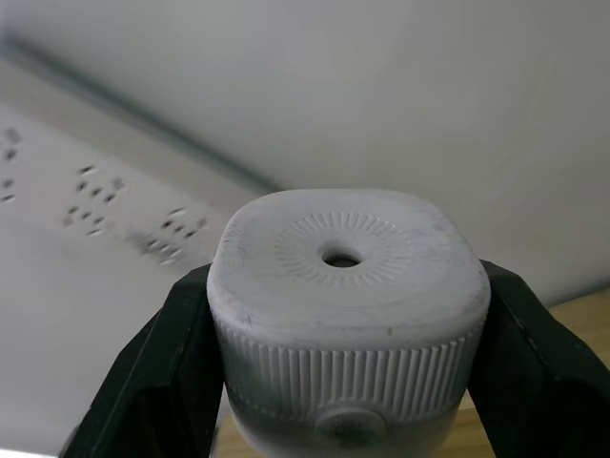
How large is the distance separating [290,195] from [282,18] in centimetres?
8.5

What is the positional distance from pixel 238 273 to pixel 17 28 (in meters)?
0.164

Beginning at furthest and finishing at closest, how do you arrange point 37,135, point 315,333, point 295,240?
point 37,135, point 295,240, point 315,333

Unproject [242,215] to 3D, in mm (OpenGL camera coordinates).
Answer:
(-16, 3, -94)

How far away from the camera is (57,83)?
156 millimetres

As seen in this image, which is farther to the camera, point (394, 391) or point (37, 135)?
point (37, 135)

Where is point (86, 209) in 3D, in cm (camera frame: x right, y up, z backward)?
(-11.8, 1.0, -20.1)

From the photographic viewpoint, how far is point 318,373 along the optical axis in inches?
2.49

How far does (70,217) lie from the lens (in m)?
0.206

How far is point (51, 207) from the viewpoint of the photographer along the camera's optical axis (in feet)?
0.662

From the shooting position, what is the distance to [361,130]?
18.2 cm

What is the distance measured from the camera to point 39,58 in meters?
0.162

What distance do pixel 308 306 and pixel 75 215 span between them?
0.189m

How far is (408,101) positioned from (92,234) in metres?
0.185

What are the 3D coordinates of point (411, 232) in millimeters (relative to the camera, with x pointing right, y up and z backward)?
(25, -1, -87)

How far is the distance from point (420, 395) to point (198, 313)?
0.043 metres

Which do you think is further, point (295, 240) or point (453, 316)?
point (295, 240)

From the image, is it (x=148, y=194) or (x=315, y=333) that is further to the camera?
(x=148, y=194)

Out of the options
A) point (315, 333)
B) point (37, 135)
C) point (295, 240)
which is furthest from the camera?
point (37, 135)

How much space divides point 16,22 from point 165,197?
93 millimetres

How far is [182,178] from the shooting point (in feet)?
0.606

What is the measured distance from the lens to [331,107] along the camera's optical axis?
17.5cm

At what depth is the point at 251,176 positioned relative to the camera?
0.204 meters
